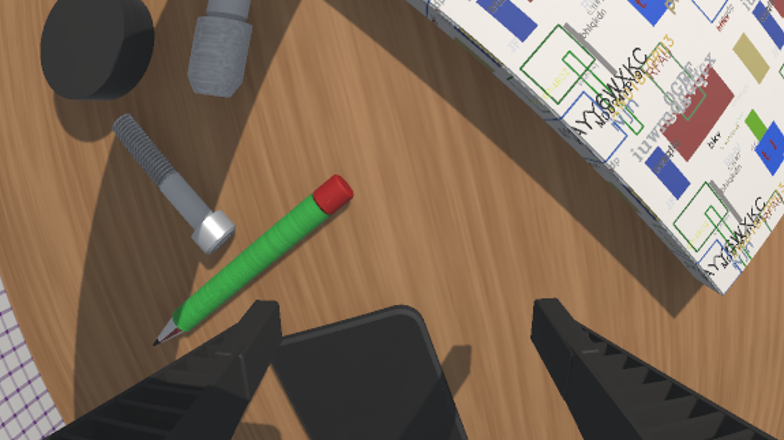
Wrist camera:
the plug left/right of gripper = Left.
the cylinder approach depth from the fingertips = 32 mm.
vertical end effector jog to the book in wrist frame = Up by 113 mm.
claw tip to the marker distance = 76 mm.
hand-frame displacement to the bolt = Left by 101 mm, up by 40 mm and forward by 41 mm.
gripper lateral delta to the phone = Left by 9 mm.
left/right shift for the book = Right by 83 mm.
delta to pixel (747, 10) (gripper frame) = Right by 150 mm, up by 122 mm and forward by 21 mm.
